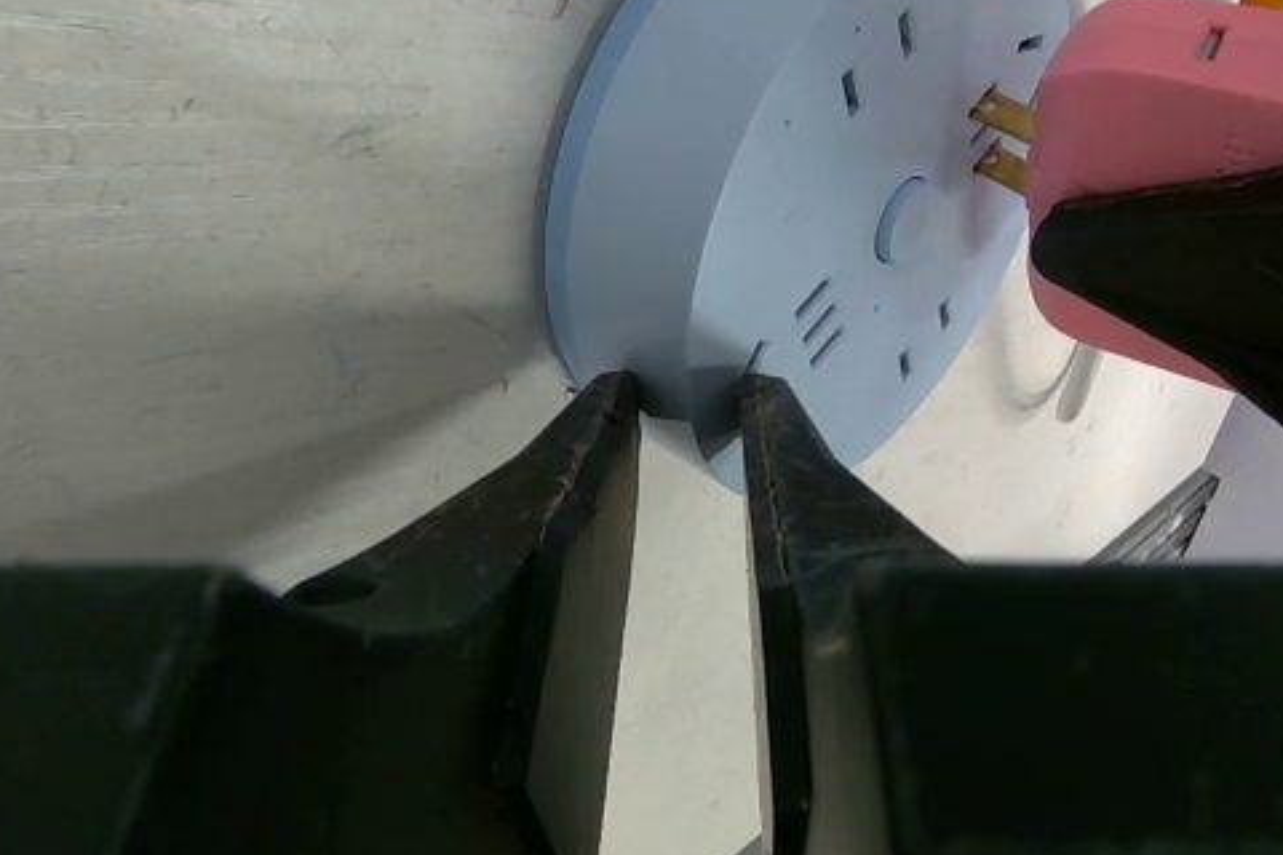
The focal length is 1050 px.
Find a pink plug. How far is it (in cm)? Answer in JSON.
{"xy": [1169, 89], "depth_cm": 13.4}
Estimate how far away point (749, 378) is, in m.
0.14
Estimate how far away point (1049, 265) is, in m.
0.16
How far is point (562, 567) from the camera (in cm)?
9.2
